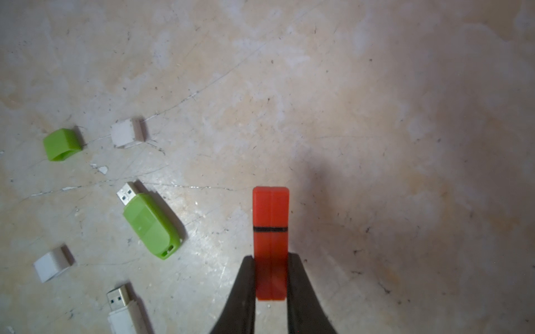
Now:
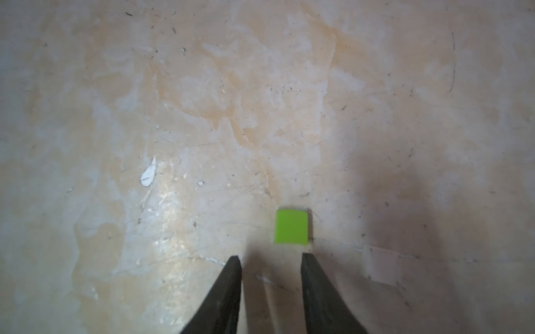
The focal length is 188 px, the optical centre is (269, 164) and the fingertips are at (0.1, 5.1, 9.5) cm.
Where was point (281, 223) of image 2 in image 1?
[47, 146]
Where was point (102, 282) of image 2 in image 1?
out of view
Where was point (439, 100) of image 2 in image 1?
out of view
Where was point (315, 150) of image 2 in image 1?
[62, 80]
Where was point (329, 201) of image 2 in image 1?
[86, 112]
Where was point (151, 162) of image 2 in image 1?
out of view
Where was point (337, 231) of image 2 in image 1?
[99, 129]
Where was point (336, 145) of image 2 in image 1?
[74, 65]
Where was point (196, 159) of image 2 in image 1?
out of view
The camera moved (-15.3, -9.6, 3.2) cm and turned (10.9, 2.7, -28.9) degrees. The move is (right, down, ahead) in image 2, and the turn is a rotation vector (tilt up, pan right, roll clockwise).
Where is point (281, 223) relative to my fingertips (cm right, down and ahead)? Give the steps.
Match in image 1: (47, 146)
Lens distortion: small
Corrected for the turn = (47, 146) rotated by (-10.9, -2.7, 28.9) degrees = (67, 73)
Parallax in x = 67 - 281 = -214 px
Pixels from centre = 67 - 269 = -202 px
Depth = (focal length * move right - pixels from centre * move ahead) / parallax = (188 * (-15.3) - (-202) * 3.2) / (-214) = (-2876.4 - (-646.4)) / (-214) = -2230 / (-214) = 10.4 cm
Right of the camera ~ 0.7 cm
Down from the camera ~ 3.0 cm
From the fingertips = (right, down, depth) - fingertips = (0.7, 3.0, 10.4) - (0.1, 5.1, 9.5) = (0.6, -2.1, 0.9) cm
If I closed now, would that point be between the fingertips? no
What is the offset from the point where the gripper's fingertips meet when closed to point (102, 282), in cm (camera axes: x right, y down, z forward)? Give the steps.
Match in image 1: out of view, so can't triangulate
Depth by eye ~ 10.4 cm
Right of the camera ~ -9.3 cm
Down from the camera ~ 6.2 cm
From the fingertips = (right, down, depth) - fingertips = (-9.3, 6.2, 10.4) - (0.1, 5.1, 9.5) = (-9.4, 1.1, 0.9) cm
If I closed now, would that point be between the fingertips? no
